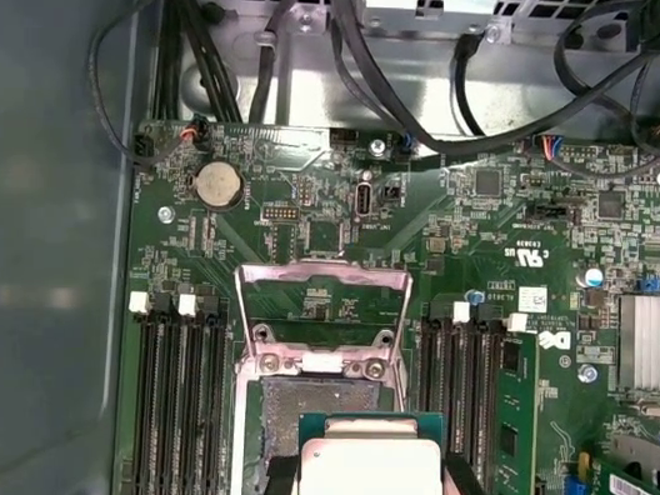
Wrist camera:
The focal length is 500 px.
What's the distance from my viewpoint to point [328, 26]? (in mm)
Looks like 252 millimetres.
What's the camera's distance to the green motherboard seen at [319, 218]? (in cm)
23 centimetres from the camera.
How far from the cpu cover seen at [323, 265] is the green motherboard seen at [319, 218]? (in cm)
~2 centimetres
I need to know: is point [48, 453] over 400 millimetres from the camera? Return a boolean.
False
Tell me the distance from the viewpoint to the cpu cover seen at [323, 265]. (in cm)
Depth: 22 centimetres.
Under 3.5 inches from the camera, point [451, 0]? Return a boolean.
False
